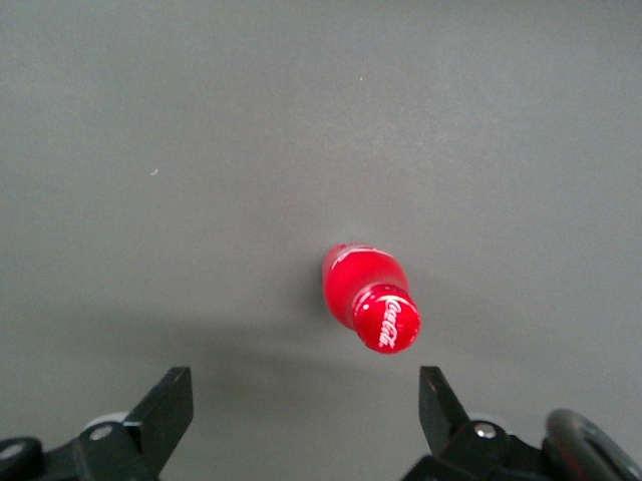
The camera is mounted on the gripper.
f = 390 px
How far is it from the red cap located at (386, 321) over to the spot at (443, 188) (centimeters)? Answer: approximately 22.3 cm
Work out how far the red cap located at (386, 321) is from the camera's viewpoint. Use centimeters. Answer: approximately 14.4 cm
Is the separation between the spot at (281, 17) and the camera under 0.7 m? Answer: yes
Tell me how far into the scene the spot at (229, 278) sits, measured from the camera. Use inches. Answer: approximately 13.0 in
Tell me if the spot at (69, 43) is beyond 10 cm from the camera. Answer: yes
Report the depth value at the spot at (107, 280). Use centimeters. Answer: approximately 32.6 cm
